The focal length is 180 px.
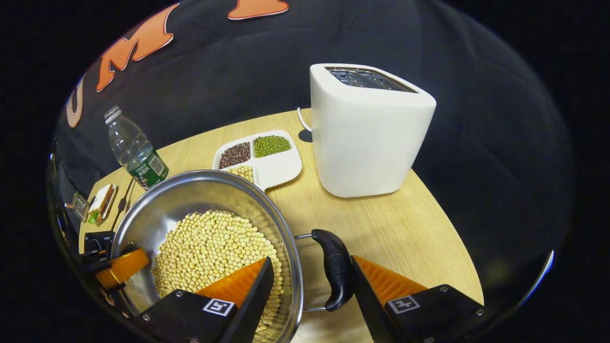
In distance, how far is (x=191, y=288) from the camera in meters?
0.136

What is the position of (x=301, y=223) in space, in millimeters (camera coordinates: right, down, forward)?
(-4, 71, 215)

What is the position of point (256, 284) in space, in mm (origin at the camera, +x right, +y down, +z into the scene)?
(-31, 77, 89)

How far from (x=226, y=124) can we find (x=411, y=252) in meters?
0.551

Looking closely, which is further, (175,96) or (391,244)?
(175,96)

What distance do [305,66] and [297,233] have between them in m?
0.479

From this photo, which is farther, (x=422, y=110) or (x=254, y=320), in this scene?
(x=422, y=110)

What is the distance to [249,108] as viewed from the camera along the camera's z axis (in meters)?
0.483

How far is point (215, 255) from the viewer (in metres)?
0.171

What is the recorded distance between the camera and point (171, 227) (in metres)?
0.194

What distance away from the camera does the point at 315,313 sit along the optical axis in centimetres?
13.0

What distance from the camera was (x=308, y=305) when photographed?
13.9 centimetres

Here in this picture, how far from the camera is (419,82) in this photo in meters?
0.458

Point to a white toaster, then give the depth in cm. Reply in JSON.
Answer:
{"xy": [367, 130], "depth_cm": 16.6}

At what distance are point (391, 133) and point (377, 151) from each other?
2.8 centimetres

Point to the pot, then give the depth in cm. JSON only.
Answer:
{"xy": [196, 193], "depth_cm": 20.3}

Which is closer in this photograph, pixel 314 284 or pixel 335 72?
pixel 314 284

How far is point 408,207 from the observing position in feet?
0.708

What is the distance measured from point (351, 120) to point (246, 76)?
15.84 inches
